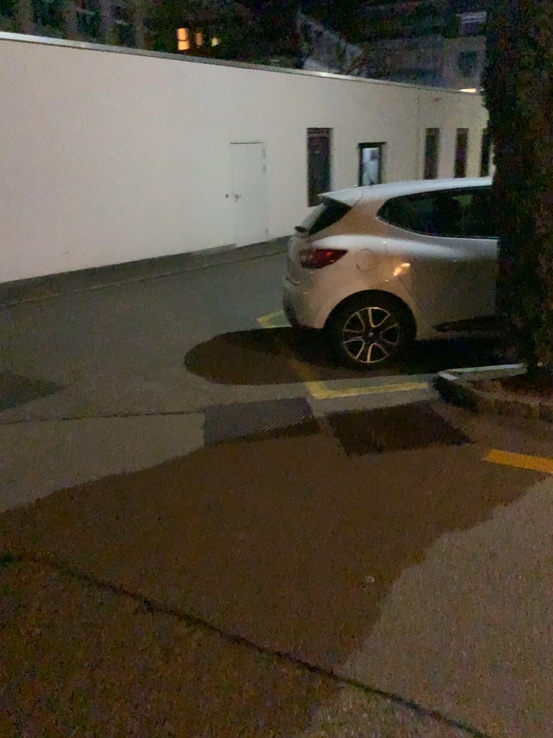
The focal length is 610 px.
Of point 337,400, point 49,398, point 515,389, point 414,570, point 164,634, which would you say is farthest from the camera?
point 49,398

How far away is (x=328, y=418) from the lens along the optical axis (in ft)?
12.6

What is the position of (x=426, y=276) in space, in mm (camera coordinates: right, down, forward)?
(1137, -633, 4617)

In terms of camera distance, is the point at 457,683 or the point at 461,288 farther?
the point at 461,288

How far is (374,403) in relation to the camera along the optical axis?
4.05 metres

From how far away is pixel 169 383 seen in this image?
4695mm

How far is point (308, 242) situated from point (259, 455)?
2.02 metres

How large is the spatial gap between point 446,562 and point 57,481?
6.68 ft

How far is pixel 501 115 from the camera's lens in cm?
329

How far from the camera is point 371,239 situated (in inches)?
183

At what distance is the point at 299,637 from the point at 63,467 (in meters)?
1.92

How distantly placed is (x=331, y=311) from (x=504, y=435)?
168 cm

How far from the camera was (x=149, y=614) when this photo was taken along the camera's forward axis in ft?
7.19

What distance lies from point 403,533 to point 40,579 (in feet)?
4.87

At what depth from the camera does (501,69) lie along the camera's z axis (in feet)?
10.5

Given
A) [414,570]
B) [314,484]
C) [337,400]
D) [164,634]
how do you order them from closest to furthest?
[164,634] → [414,570] → [314,484] → [337,400]

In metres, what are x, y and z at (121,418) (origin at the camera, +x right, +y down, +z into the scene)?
(-1.03, 0.38, 4.07)

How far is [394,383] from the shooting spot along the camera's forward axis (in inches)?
174

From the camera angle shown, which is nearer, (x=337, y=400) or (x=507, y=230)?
(x=507, y=230)

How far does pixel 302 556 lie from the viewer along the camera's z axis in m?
2.46

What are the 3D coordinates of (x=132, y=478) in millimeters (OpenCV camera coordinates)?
(-755, 621, 3240)

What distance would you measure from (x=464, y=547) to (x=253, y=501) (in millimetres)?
980

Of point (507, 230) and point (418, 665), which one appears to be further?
point (507, 230)
